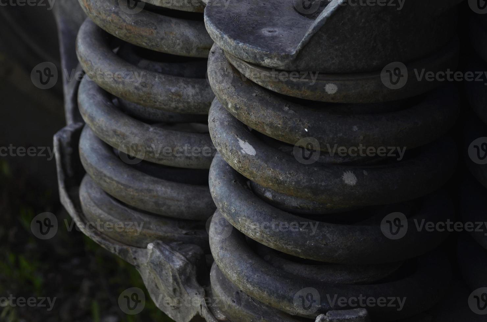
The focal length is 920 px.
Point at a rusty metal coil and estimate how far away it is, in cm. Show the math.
Position in the image: (332, 117)
Edges: (217, 97), (447, 128)
Size in pixels = √((447 - 217)² + (128 - 97)²) = 232 px
Actual size ≈ 20.0 cm
Distance = focal length × actual size / size in pixels = 920 × 20.0 / 232 = 79.3 cm
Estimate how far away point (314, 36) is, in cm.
74.2
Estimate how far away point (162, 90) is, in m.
0.930
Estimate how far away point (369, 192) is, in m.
0.795
